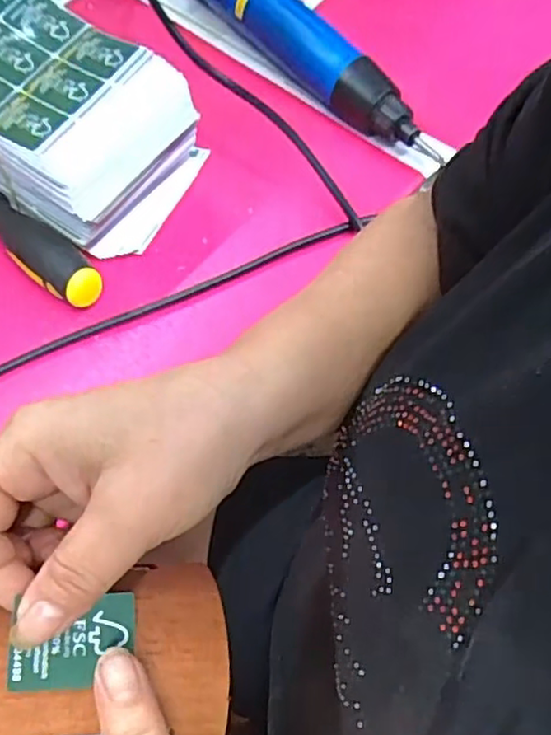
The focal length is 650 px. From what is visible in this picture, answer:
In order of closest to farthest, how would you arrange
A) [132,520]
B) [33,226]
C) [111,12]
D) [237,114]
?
[132,520]
[33,226]
[237,114]
[111,12]

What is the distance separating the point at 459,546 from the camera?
0.608 ft

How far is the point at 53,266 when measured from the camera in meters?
0.42

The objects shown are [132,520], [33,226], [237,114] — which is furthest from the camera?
[237,114]

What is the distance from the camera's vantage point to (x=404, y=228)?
1.010ft

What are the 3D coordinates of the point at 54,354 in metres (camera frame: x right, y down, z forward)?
(-0.141, -0.005, 0.418)

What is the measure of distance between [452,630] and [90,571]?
10.7 centimetres

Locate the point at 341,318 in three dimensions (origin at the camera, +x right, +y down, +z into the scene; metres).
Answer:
(0.024, -0.016, 0.256)

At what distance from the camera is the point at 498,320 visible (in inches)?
7.90

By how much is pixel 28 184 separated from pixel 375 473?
310 millimetres

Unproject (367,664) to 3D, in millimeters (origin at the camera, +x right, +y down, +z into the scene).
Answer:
(30, 97, 200)

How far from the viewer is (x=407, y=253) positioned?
0.29m

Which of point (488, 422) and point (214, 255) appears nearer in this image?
point (488, 422)

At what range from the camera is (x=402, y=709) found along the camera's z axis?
18.1cm

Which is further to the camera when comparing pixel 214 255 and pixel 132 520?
pixel 214 255

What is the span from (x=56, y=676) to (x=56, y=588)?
0.103 ft

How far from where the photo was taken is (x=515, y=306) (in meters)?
0.20

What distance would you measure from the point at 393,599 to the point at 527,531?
0.05 metres

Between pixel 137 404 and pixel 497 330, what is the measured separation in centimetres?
10.8

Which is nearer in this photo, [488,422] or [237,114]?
[488,422]

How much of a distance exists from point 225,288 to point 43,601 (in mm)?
285

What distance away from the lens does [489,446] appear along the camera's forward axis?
183 millimetres

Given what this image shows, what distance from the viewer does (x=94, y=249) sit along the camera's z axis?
1.477 ft
